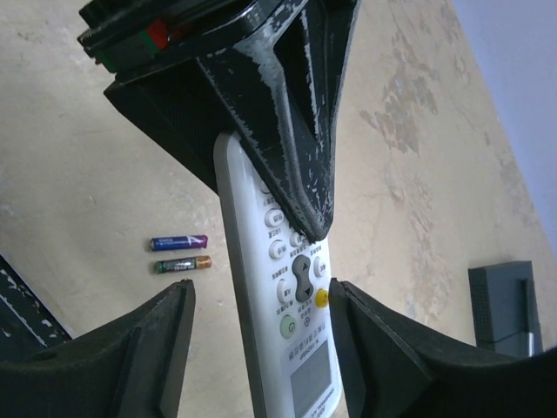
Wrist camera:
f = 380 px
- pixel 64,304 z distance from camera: 239 millimeters
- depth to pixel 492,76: 680 millimeters
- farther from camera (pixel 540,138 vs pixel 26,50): pixel 540,138
